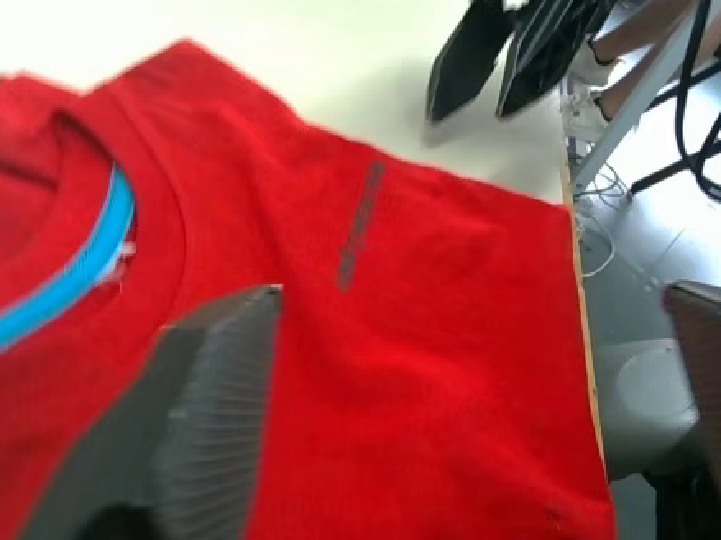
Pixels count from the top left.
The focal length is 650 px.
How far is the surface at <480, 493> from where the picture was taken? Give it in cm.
Its depth is about 19.1 cm.

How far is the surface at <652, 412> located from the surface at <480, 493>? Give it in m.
Close to 0.246 m.

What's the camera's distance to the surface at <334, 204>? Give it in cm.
25.5 cm, roughly.

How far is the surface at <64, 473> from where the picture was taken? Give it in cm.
Somewhere near 6.4 cm.

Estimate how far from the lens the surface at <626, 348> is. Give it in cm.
That's 43.2 cm.

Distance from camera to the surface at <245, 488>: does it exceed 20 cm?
Nope

